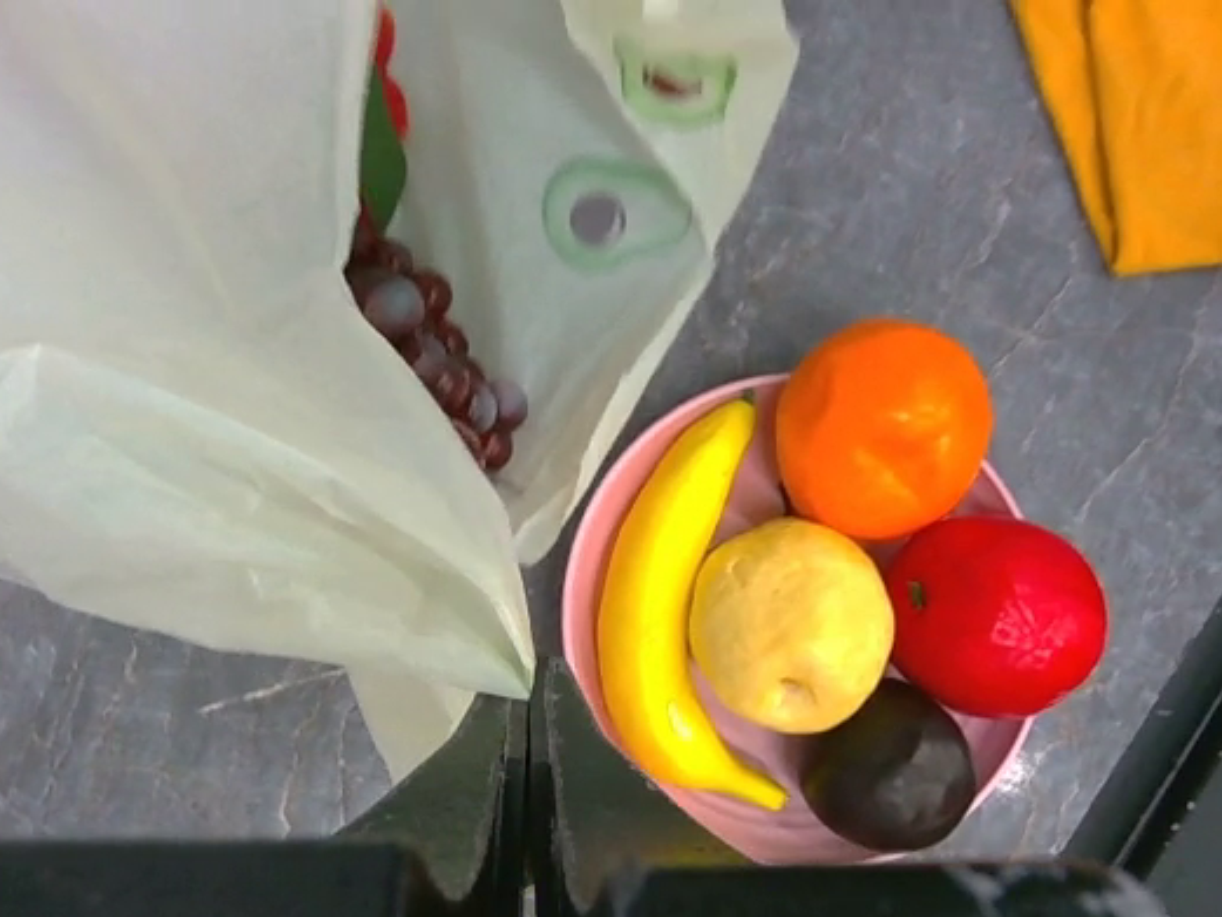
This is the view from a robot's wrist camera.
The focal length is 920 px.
camera depth of the yellow fruit near (x=791, y=610): 0.32 m.
the yellow fruit near (x=791, y=610) span across: 0.07 m.
depth reading for the pink plate: 0.36 m.
